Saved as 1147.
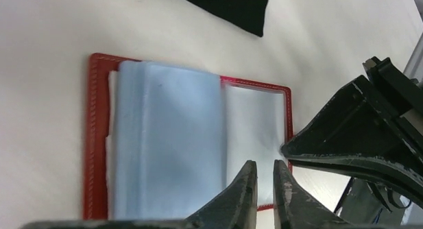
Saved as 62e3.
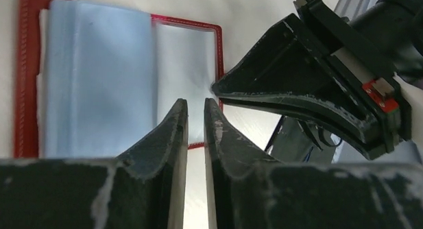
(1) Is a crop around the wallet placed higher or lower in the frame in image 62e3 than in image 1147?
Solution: Higher
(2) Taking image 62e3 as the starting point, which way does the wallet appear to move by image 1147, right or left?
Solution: Right
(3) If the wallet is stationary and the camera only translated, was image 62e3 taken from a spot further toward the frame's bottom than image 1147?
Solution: Yes
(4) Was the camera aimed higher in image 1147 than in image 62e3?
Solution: Yes
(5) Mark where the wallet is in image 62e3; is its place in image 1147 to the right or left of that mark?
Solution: Right
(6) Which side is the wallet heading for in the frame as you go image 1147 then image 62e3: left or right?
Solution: Left
